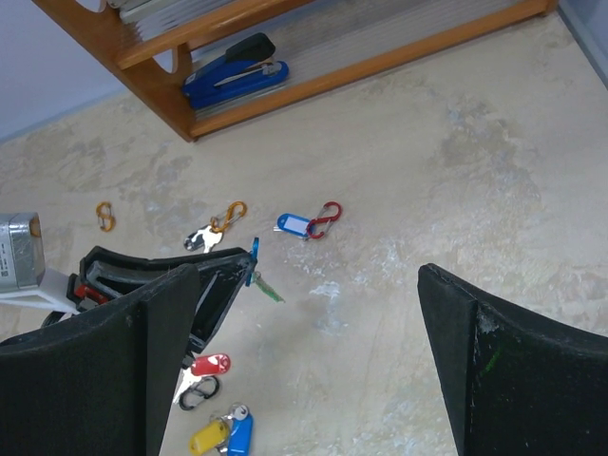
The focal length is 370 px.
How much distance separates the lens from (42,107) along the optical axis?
67.1 cm

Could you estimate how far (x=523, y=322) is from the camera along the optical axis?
8.6cm

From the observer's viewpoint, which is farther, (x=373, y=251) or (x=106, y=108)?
(x=106, y=108)

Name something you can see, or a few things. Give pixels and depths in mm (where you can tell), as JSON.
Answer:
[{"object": "green key", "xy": [268, 289]}, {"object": "blue stapler", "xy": [233, 66], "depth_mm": 501}, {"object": "black clip", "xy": [214, 384], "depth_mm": 415}, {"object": "loose orange clip", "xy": [104, 217], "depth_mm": 543}]

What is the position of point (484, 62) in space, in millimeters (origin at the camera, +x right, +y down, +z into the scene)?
(212, -207, 449)

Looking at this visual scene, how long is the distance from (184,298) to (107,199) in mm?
501

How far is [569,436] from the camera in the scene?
6.7 centimetres

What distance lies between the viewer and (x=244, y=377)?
40.8 cm

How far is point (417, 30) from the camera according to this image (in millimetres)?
490

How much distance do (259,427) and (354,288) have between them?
0.175 metres

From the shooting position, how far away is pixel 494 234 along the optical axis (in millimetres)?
381

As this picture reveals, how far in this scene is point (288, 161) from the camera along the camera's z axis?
0.484 m

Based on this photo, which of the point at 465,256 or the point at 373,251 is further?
the point at 373,251

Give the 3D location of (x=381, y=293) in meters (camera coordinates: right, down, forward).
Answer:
(0.075, 0.064, 0.395)

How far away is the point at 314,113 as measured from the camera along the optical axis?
0.497 meters

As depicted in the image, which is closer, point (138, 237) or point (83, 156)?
point (138, 237)

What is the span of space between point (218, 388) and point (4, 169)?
580 mm

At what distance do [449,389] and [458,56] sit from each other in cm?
46.0
